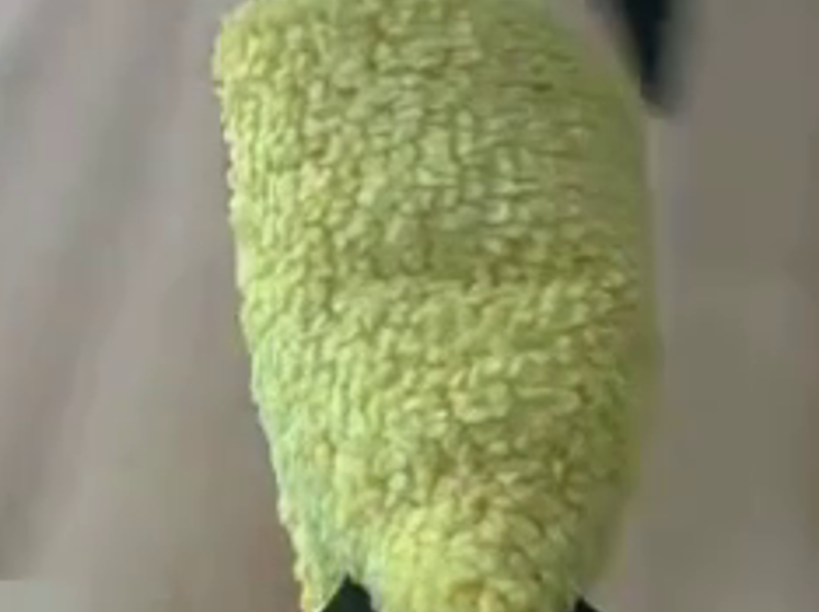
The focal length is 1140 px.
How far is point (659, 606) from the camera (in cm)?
21.5
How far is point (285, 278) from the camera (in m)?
0.11
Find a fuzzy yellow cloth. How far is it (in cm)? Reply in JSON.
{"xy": [425, 113], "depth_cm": 11.2}
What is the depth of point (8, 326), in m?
0.28
